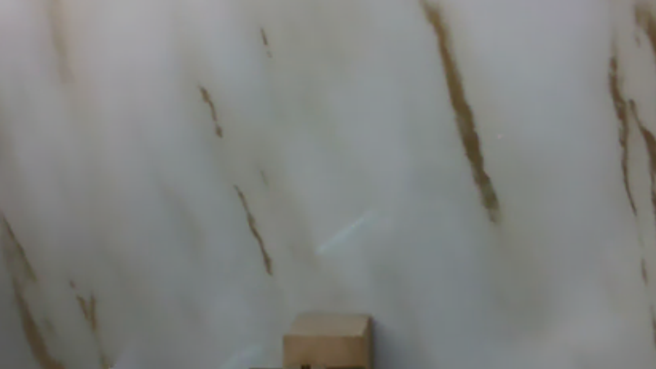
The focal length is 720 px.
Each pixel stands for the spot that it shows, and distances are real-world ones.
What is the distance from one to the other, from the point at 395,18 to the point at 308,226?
0.09 m

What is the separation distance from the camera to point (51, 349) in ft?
1.03

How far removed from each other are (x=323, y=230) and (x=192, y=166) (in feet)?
0.20

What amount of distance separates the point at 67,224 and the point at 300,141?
10.8cm

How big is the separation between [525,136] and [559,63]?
3.0 centimetres

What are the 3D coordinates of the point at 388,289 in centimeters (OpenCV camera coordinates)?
(2.4, 4.2, 28.9)

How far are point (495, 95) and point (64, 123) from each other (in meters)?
0.18

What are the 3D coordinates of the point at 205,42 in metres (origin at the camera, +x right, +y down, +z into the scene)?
(-0.051, -0.059, 0.296)

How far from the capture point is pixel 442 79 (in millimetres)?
282

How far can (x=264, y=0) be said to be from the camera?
291 millimetres

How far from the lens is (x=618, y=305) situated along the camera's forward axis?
275 mm

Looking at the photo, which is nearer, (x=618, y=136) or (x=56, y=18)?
(x=618, y=136)

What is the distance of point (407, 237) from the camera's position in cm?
28.6

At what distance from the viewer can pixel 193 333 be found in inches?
11.91

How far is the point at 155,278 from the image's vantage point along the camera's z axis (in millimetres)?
304

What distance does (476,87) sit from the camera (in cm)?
28.0

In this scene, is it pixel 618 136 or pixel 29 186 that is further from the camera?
pixel 29 186

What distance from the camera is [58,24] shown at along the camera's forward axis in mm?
306

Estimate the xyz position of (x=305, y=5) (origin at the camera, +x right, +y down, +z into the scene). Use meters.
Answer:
(-0.009, -0.072, 0.289)

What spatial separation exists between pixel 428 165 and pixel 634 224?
3.12 inches

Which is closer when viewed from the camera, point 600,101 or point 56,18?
point 600,101
